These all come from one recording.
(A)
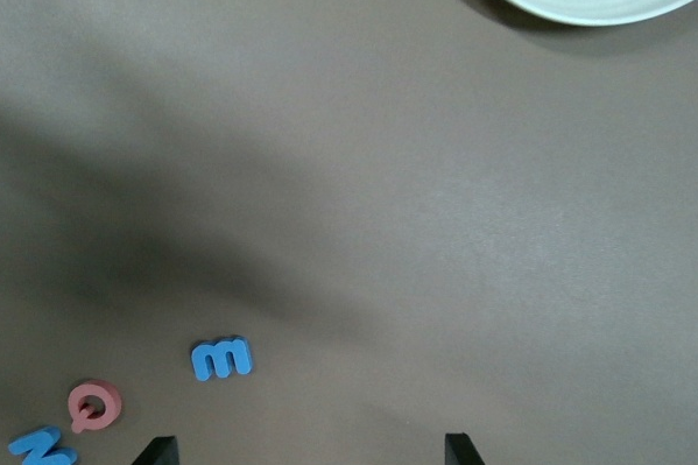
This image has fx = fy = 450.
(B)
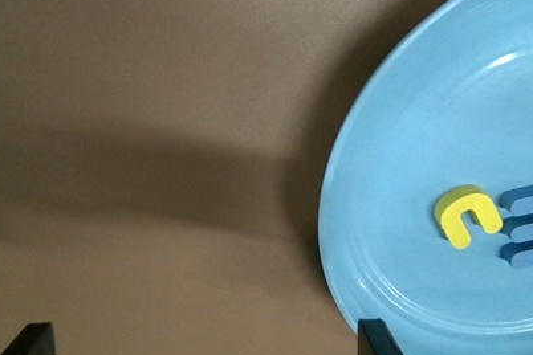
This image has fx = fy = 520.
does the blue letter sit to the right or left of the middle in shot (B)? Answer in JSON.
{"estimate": "right"}

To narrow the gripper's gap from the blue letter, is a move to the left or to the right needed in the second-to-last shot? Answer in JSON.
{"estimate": "left"}

